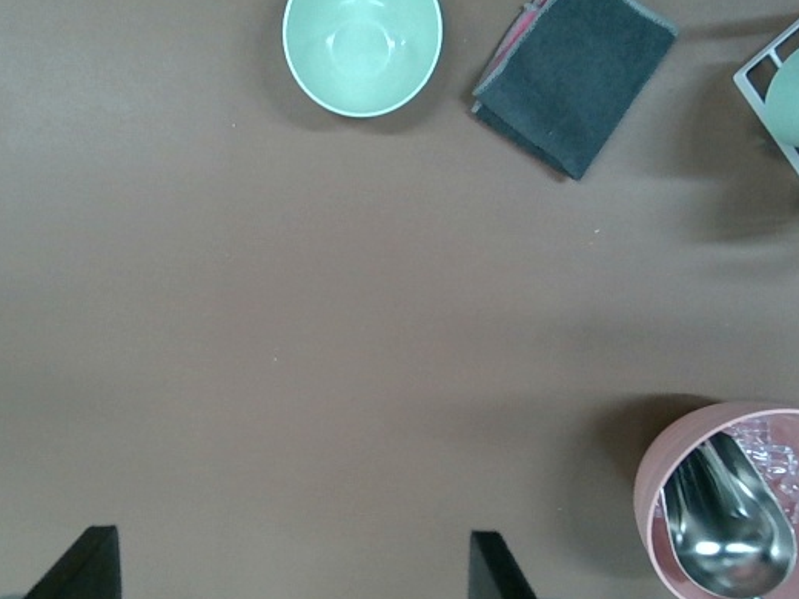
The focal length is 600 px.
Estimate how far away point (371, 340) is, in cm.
55.1
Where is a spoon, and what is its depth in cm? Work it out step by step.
Position in the image: (732, 536)
Edge pixels: (713, 593), (794, 537)
Size in pixels = √((794 − 713)² + (593 − 537)²) = 98 px
Real size ≈ 8.2 cm
Depth = focal length × real size / size in pixels = 600 × 8.2 / 98 = 50.2 cm
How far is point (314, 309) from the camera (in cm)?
54.5
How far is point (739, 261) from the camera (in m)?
0.531
